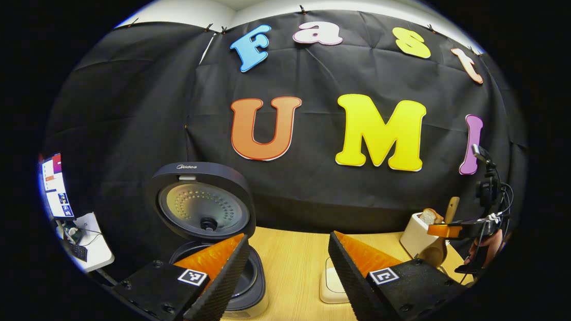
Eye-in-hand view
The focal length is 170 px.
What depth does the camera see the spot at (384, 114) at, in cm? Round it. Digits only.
45
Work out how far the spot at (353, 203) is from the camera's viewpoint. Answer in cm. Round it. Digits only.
53
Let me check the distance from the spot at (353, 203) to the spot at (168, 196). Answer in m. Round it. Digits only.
0.56
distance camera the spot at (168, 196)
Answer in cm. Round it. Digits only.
23
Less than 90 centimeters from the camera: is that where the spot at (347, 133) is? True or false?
true
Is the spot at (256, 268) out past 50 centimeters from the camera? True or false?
false
